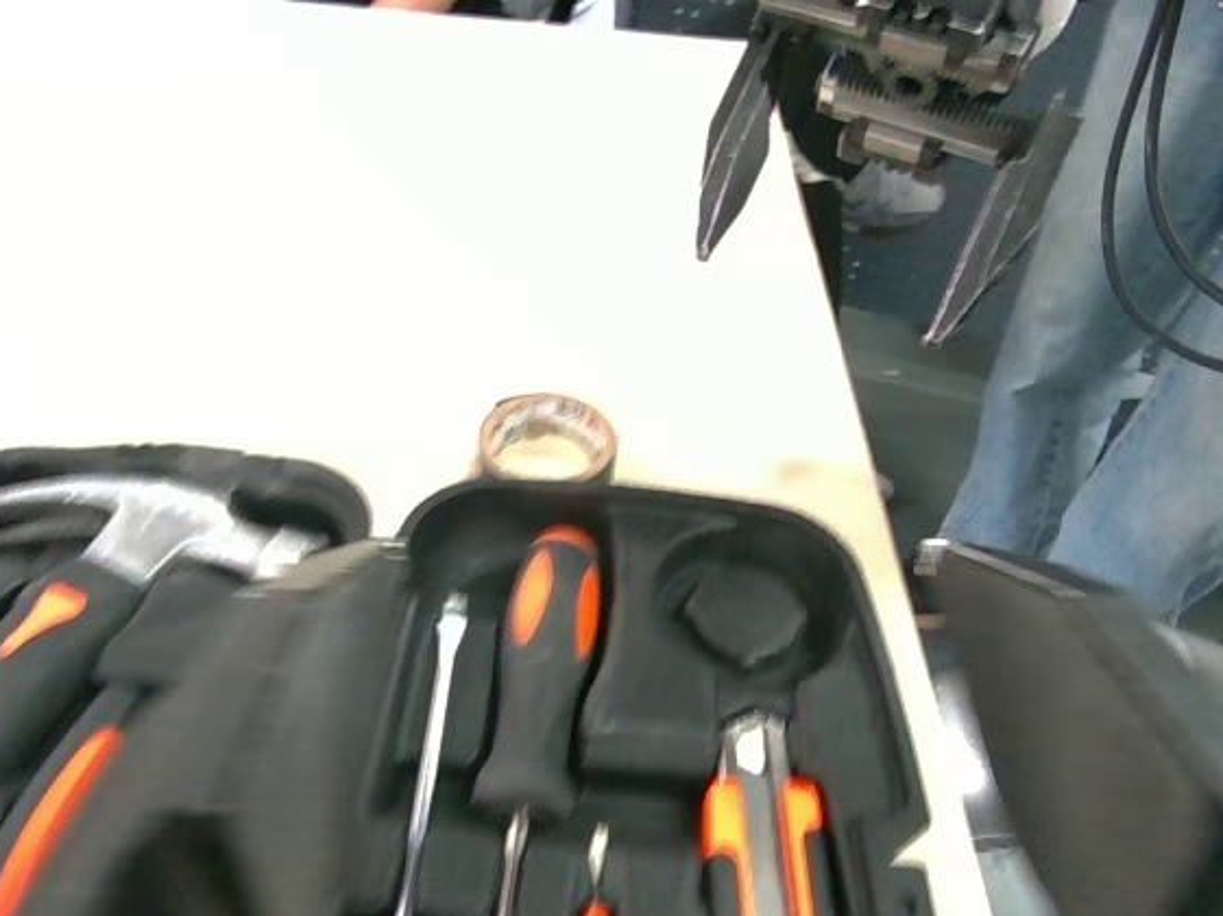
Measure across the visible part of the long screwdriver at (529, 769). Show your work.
Actual size ≈ 2.0 cm
Endpoints: (487, 762), (567, 776)
Apparent size = √((567 - 487)² + (776 - 762)²) = 81 px
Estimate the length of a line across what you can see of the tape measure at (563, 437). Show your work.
Actual size ≈ 4.9 cm
Endpoints: (481, 433), (616, 440)
Apparent size = √((616 - 481)² + (440 - 433)²) = 135 px
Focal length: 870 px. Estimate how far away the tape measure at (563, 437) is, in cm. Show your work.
Depth = focal length · actual size / apparent size = 870 · 4.9 / 135 = 31.6 cm
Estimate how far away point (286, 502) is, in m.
0.269
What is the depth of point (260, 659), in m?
0.069
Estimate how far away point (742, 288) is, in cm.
39.0
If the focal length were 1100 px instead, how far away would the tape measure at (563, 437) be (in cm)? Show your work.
Depth = focal length · actual size / apparent size = 1100 · 4.9 / 135 = 39.9 cm
